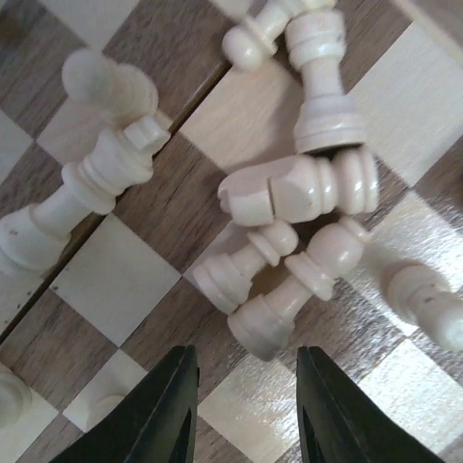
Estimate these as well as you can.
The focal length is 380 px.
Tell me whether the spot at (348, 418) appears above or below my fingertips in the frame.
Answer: Below.
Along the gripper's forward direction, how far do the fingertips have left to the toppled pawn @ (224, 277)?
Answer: 1 cm.
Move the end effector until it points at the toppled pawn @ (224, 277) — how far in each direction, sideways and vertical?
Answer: 1 cm to the left, 2 cm up.
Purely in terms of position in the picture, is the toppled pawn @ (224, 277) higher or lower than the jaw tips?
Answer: Higher.
